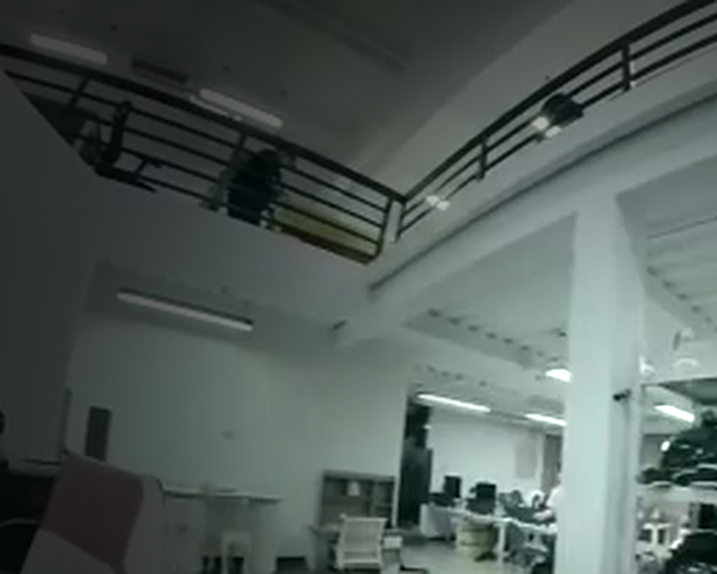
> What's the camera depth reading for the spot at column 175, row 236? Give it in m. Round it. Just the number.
3.7
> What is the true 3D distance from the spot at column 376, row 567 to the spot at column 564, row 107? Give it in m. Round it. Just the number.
4.4
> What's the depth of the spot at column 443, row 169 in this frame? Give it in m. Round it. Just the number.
3.8
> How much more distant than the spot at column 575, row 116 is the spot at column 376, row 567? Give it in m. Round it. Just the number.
1.3
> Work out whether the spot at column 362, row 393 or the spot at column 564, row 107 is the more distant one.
spot at column 362, row 393
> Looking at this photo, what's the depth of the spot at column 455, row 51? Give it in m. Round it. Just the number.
4.4
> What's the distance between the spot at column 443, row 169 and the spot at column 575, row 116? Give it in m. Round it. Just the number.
1.4
